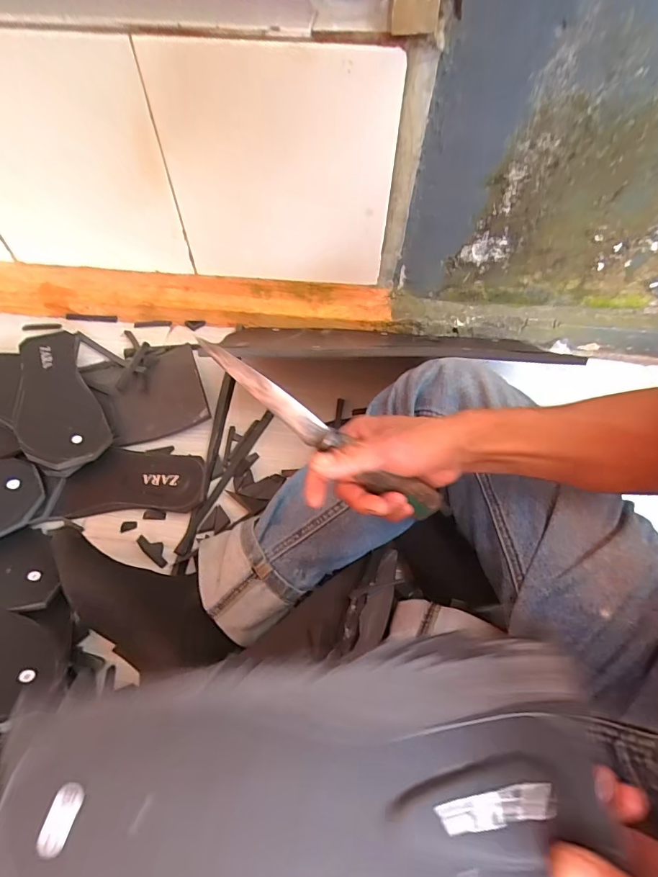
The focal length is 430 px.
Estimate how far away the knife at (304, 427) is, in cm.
31.7
